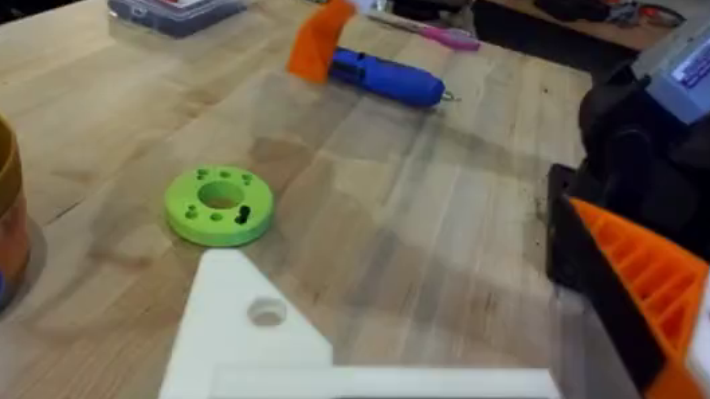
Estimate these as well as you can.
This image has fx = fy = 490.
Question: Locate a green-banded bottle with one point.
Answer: Not visible

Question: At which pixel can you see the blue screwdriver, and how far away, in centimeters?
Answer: 388,79, 62.8 centimeters

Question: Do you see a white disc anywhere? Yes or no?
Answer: No

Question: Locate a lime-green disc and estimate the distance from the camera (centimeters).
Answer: 222,204, 41.5 centimeters

